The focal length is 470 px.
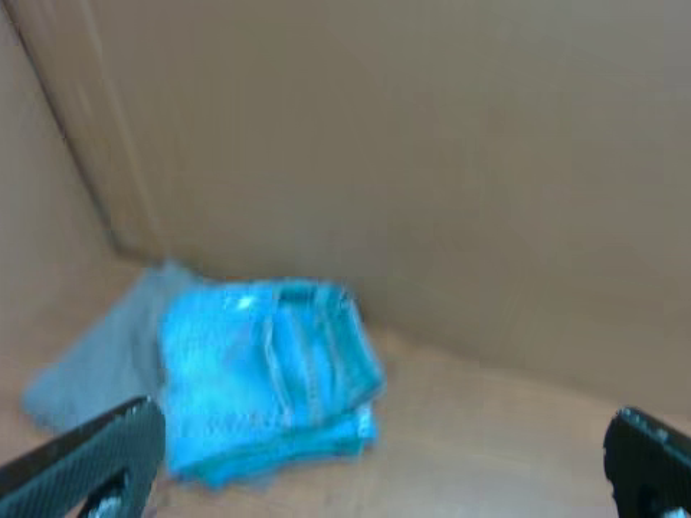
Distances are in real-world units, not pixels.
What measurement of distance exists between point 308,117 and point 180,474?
40.1 cm

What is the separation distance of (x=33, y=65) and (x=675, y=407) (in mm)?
940

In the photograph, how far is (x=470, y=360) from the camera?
67.5 cm

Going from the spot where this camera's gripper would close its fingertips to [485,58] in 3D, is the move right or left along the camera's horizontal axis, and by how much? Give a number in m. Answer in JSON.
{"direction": "right", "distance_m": 0.120}

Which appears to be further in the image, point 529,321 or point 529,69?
point 529,321

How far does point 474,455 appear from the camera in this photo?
562 mm

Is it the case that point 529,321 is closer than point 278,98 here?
No

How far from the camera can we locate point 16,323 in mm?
677

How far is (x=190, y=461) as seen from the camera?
1.575 feet

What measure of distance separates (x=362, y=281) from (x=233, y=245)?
0.626ft

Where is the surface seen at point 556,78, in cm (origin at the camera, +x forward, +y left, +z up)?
(40.4, -19.0, 16.3)

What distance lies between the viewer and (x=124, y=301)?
662 millimetres

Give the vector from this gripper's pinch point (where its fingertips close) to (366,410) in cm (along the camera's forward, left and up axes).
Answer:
(46.0, -1.8, -14.7)

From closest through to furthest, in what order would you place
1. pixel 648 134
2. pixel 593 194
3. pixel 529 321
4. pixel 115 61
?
pixel 648 134
pixel 593 194
pixel 115 61
pixel 529 321

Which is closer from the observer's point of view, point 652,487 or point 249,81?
point 652,487

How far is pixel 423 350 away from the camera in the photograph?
0.685 m

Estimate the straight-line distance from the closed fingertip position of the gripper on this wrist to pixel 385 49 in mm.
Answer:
417

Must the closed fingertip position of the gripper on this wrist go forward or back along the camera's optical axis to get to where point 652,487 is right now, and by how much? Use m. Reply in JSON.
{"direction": "back", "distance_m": 0.019}

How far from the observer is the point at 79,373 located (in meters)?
0.570

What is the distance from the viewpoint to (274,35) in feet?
1.523

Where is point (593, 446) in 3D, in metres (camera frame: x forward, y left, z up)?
(0.577, -0.324, -0.245)

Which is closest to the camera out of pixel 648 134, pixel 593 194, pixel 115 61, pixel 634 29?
pixel 634 29

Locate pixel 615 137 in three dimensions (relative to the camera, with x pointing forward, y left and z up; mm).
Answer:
(417, -255, 115)

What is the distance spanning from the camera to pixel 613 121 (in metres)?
0.410

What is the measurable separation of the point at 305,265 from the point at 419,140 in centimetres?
25.8

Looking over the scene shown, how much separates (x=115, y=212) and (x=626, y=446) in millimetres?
758

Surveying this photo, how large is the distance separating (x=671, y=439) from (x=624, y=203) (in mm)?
456
